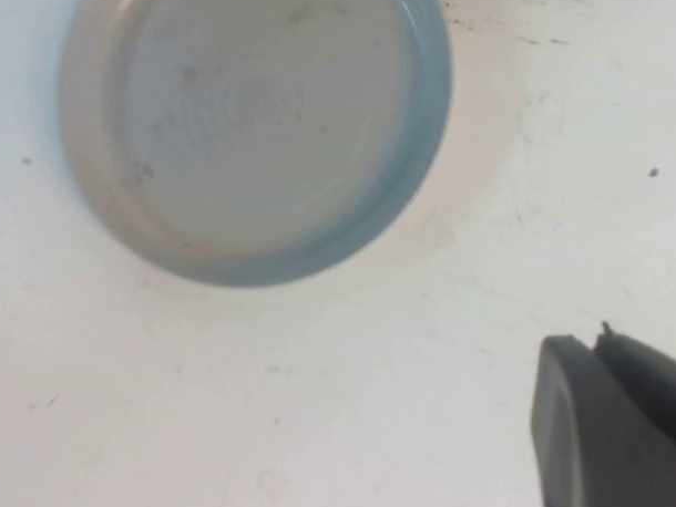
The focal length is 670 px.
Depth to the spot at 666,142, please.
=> 11.7 inches
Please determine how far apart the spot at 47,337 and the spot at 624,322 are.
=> 11.0 inches
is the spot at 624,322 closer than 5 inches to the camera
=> no
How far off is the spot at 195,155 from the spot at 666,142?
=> 8.6 inches
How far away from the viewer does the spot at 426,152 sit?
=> 12.5 inches
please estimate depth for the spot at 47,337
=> 13.7 inches
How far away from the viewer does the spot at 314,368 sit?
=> 12.6 inches
